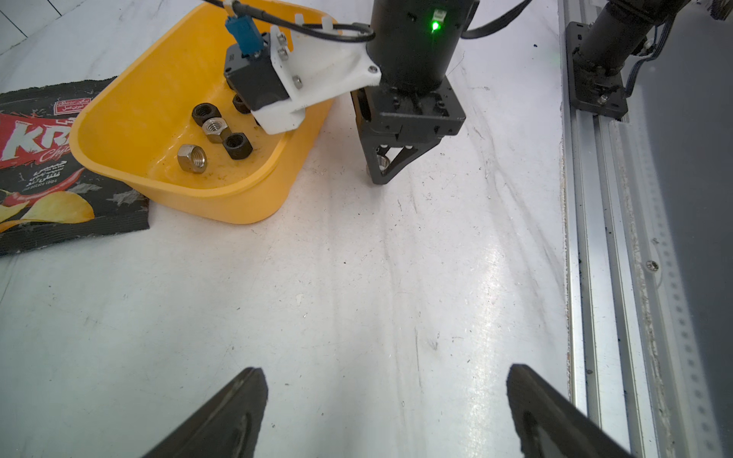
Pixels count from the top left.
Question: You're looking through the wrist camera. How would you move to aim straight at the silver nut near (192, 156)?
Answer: left by 17.1 centimetres and up by 3.6 centimetres

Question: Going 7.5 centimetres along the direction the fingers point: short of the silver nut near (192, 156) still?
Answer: yes

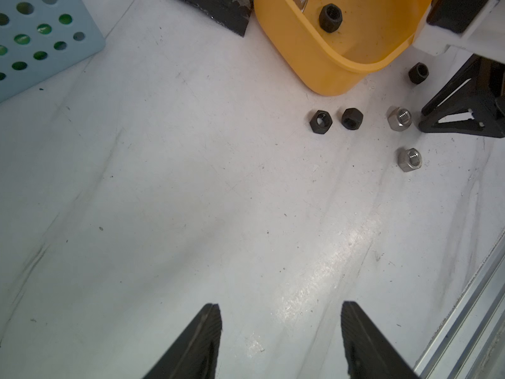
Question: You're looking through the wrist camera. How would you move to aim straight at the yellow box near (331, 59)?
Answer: right by 4.9 centimetres and up by 9.8 centimetres

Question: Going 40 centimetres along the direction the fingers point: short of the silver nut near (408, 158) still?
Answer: no

